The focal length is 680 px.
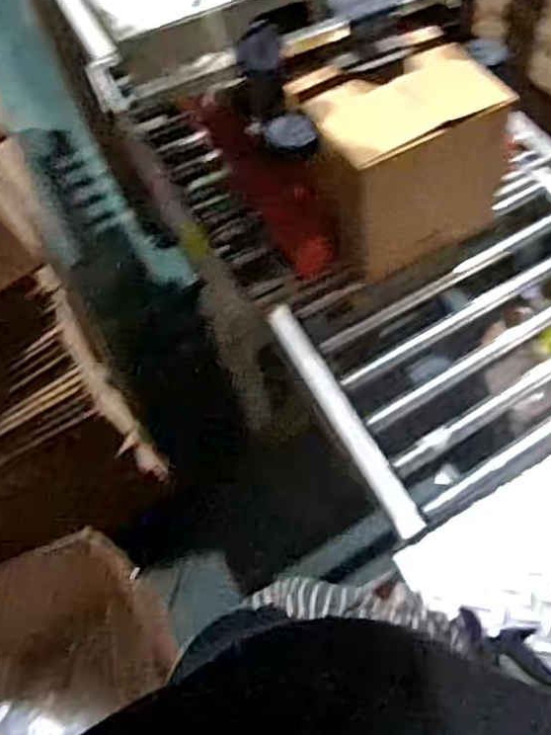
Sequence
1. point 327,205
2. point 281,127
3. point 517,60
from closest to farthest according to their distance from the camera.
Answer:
point 281,127
point 327,205
point 517,60

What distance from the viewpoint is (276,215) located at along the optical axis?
1094 millimetres

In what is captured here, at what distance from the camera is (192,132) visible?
1.279 m

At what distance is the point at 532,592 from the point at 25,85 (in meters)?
1.876

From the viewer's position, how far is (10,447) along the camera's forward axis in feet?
3.126

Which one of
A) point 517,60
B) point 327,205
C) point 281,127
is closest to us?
point 281,127

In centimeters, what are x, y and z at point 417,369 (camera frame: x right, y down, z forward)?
(28.2, 0.0, 134.0)

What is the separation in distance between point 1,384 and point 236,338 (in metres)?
0.389

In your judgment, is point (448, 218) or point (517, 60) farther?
point (517, 60)

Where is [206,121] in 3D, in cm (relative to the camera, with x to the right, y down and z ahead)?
(-12.7, -46.5, 126.1)

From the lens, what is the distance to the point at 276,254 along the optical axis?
1108mm

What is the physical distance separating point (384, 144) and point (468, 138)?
0.215 meters

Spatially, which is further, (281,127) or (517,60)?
(517,60)

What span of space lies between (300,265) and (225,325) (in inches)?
6.71

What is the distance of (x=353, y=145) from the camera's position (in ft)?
2.854

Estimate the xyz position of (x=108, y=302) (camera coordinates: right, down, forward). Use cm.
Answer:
(-41.2, -17.7, 180.7)

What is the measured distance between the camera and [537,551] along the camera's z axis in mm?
933

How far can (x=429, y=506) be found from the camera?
3.138 feet

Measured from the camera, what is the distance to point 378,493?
0.939 m

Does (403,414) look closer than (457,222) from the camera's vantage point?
Yes

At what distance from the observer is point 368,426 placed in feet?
3.244

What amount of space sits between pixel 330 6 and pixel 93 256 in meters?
1.080

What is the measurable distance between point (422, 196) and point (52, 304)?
0.554 meters
